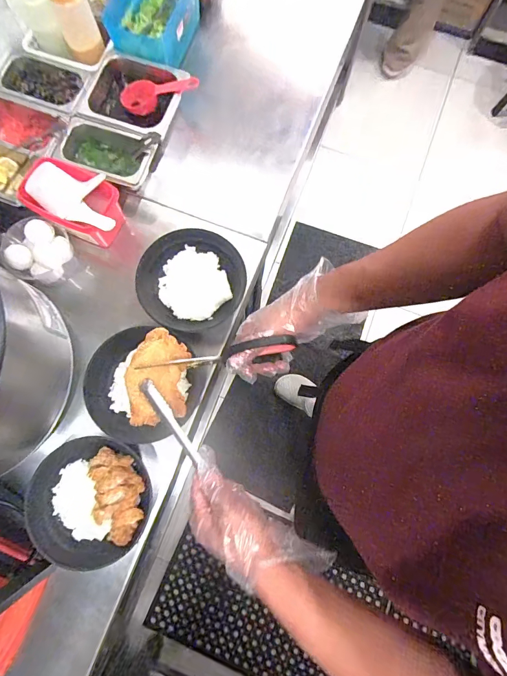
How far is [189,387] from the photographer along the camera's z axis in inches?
24.49

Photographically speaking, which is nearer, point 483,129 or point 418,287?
point 418,287

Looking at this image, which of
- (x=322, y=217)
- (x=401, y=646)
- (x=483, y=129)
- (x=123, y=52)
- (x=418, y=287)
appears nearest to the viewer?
(x=401, y=646)

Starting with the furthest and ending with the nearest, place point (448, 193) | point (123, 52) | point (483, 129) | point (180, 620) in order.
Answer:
point (448, 193), point (483, 129), point (180, 620), point (123, 52)

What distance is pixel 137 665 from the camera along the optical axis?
1.110m

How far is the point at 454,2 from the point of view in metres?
1.984

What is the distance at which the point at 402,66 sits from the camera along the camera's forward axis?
192.9 centimetres

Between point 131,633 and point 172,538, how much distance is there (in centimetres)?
29.0

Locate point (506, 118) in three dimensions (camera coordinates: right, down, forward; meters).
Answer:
(1.257, -1.090, 1.845)

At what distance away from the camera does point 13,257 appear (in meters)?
0.649

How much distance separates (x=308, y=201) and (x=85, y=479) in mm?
2164

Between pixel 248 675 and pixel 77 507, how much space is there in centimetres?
111.1

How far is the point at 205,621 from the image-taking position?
4.311 feet

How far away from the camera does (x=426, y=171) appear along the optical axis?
2.093 m

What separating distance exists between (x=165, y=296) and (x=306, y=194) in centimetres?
191.6

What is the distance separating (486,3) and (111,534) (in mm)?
2922

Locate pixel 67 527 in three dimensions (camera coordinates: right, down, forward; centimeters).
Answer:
(-28.7, 29.3, 57.3)

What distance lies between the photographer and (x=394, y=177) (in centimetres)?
222.2

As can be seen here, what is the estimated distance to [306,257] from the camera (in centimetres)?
160.8

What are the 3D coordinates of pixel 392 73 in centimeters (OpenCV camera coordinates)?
(73.7, -140.1, 196.6)

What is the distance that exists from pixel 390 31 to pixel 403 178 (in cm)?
72.9

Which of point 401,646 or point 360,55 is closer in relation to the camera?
point 401,646

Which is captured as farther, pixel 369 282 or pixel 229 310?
pixel 229 310
